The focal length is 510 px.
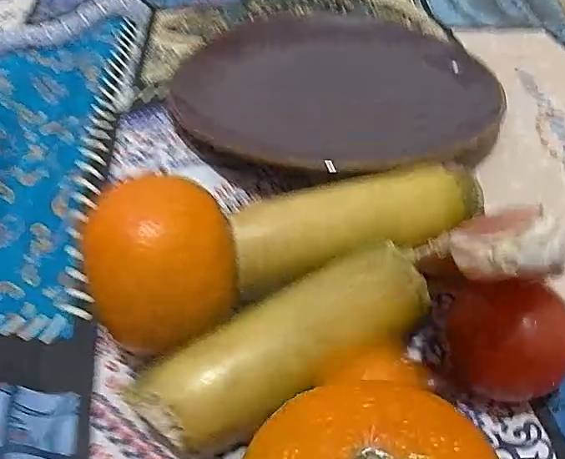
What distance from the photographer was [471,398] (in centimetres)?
17.2

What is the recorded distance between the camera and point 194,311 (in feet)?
0.557

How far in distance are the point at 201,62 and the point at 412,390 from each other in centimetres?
26.3

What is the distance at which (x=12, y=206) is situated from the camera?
0.253 meters

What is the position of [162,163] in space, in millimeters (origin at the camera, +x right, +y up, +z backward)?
(-62, 35, -259)

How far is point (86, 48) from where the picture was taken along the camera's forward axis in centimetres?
33.9

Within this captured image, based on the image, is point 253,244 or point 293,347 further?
point 253,244

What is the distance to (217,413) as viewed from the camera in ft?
0.499

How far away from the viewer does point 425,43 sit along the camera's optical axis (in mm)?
337

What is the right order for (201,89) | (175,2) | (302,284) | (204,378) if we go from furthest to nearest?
(175,2)
(201,89)
(302,284)
(204,378)

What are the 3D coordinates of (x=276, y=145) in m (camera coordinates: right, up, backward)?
(-0.004, 0.043, -0.263)

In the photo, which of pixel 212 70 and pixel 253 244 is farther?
pixel 212 70

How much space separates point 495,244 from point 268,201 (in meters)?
0.106

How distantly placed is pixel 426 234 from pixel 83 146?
183 millimetres

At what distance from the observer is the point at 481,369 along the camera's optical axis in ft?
0.515

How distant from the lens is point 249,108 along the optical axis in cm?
29.0

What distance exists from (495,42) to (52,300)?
0.366m

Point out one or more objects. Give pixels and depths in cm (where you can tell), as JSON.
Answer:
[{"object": "smaller mandarin", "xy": [374, 370]}, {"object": "red tomato", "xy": [512, 335], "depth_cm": 15.2}, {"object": "brown plate", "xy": [331, 106], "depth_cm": 29.6}]
